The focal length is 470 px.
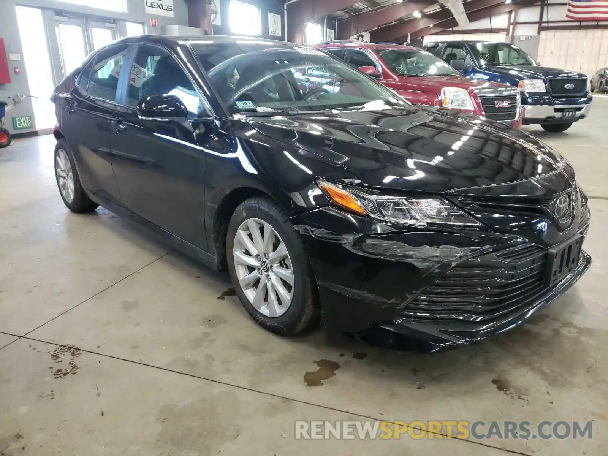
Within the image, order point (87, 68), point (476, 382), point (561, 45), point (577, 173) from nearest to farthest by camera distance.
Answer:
point (476, 382)
point (87, 68)
point (577, 173)
point (561, 45)

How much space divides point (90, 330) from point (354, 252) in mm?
1353

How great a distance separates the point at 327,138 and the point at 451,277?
73cm

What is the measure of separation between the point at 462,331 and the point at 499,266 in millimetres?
260

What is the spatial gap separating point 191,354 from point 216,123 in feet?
3.35

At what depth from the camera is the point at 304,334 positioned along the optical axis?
210cm

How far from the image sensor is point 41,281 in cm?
270

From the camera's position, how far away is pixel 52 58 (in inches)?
355

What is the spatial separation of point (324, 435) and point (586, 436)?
2.82 feet

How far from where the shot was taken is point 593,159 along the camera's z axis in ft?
19.5

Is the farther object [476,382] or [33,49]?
[33,49]

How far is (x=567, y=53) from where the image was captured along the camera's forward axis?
25.4 meters

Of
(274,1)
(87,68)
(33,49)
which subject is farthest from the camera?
(274,1)

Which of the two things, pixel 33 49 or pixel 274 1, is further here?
pixel 274 1

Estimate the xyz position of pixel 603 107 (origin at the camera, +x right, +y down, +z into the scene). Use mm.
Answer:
(8822, -3552, 13805)

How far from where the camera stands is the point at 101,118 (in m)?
2.93

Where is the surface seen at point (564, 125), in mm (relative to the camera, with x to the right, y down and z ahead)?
(4681, -1836, 8438)

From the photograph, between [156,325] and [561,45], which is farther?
[561,45]

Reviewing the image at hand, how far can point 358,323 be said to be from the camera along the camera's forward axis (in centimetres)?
172

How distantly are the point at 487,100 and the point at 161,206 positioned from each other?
4642 millimetres

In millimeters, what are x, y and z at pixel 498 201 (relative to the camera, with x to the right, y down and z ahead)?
(683, -91, 1647)

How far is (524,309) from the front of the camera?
5.74ft

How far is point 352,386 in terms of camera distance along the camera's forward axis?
1.79 metres
